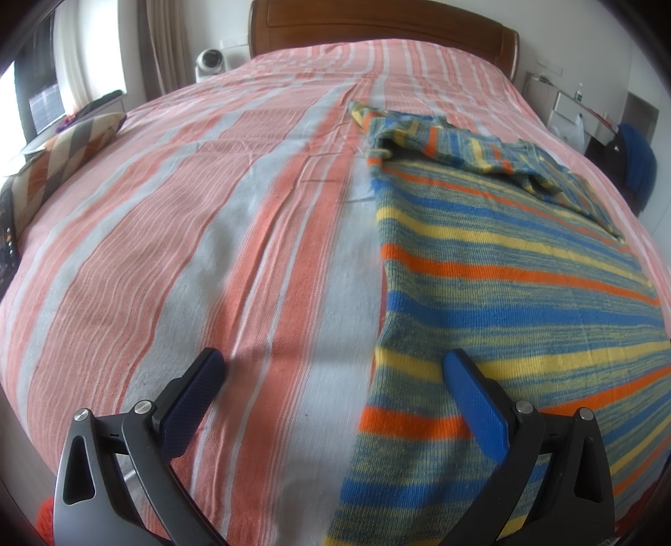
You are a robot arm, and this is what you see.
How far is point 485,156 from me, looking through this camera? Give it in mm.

228

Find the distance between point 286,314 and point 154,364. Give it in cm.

6.6

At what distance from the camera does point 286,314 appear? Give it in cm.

11.0

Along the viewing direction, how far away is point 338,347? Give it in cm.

10.1

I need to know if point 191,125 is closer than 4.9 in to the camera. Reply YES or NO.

NO

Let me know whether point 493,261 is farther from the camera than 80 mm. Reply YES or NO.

YES

